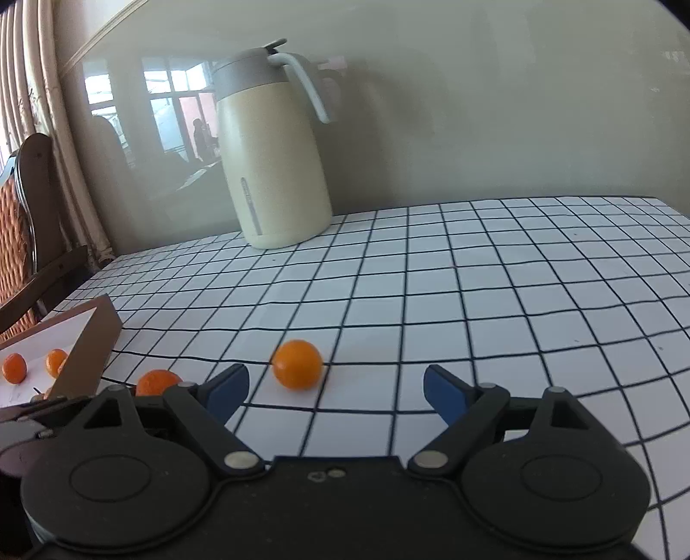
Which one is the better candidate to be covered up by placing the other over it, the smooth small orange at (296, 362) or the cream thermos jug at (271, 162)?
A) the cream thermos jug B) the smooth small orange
B
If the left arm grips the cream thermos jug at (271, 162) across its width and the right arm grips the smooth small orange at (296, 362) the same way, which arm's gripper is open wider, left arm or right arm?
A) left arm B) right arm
A
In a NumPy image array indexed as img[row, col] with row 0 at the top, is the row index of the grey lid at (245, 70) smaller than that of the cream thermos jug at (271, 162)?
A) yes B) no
A
